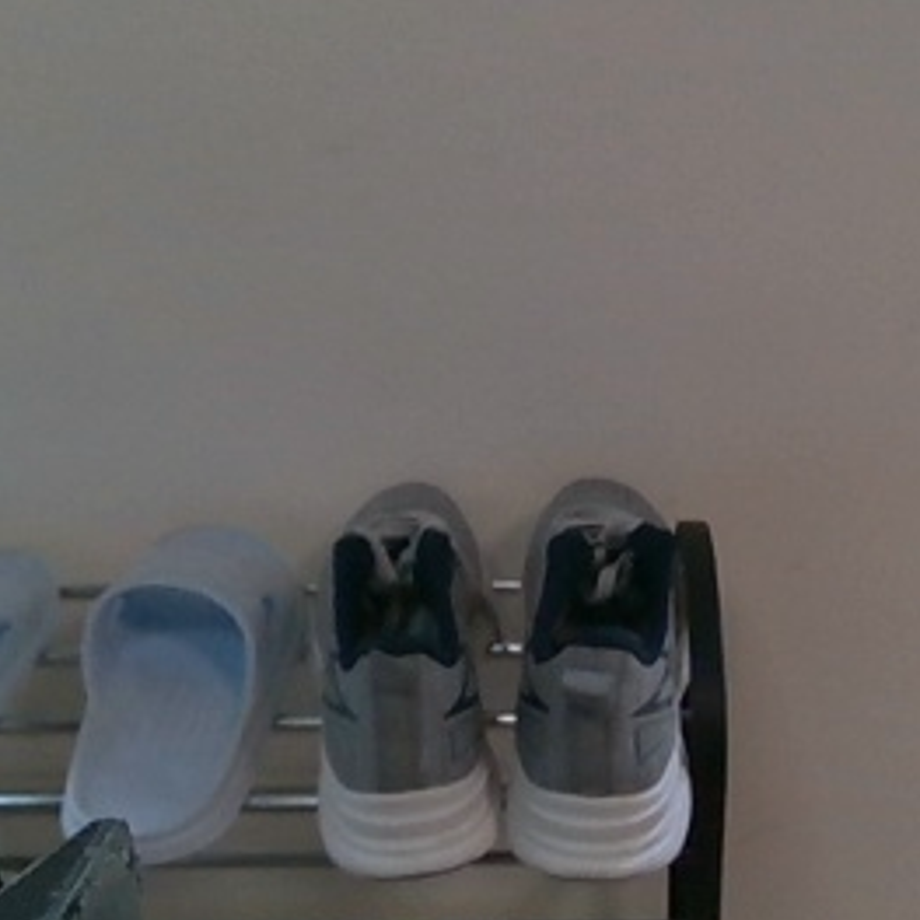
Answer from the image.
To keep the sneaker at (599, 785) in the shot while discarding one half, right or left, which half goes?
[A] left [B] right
A
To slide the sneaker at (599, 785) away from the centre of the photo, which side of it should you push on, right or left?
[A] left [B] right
A
